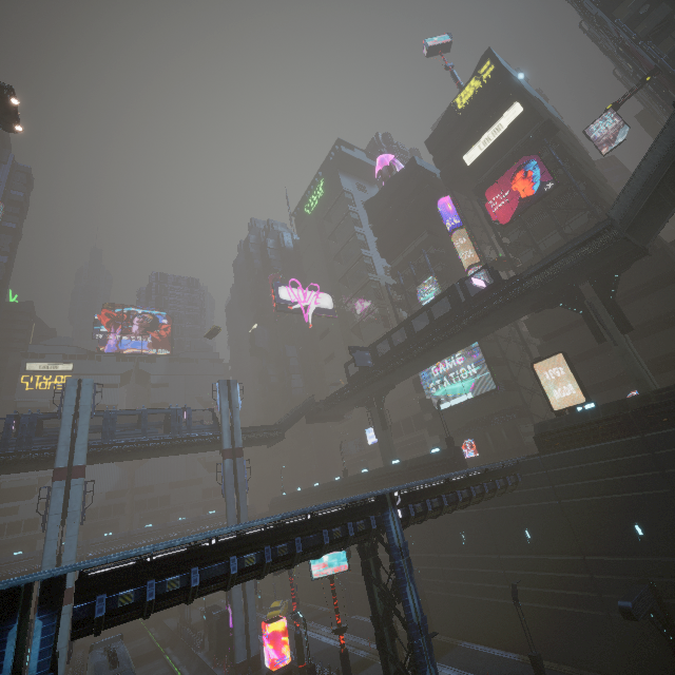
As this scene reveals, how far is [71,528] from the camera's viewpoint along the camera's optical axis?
89.9 feet

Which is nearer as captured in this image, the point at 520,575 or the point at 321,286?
the point at 520,575

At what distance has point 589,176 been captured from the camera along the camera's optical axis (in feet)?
112

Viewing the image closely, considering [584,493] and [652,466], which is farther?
[584,493]

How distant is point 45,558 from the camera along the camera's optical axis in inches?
1020

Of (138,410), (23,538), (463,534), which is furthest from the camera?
(23,538)

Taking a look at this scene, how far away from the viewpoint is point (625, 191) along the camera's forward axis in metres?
21.2

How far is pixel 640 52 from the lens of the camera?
2909 centimetres

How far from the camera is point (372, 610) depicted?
16.9 m

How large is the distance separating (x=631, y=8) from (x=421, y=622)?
48383 mm

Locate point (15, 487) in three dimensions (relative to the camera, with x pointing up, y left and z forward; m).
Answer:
(-33.01, 70.77, 74.12)

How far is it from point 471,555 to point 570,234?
95.7 feet

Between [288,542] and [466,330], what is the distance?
23.3 meters

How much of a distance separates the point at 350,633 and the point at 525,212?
155 feet

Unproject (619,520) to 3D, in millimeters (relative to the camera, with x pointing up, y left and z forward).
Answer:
(-10632, -16392, 19609)

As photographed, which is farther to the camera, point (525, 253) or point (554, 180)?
point (525, 253)

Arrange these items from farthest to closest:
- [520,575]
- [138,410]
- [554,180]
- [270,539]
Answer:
[138,410] → [554,180] → [520,575] → [270,539]

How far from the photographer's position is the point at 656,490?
60.1 feet

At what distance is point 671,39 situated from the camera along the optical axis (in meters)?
26.7

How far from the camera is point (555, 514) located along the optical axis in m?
22.2

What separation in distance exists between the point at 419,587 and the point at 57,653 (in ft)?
91.4

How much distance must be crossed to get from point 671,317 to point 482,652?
29530 millimetres

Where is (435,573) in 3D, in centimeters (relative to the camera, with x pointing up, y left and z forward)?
(-2060, -853, 2950)
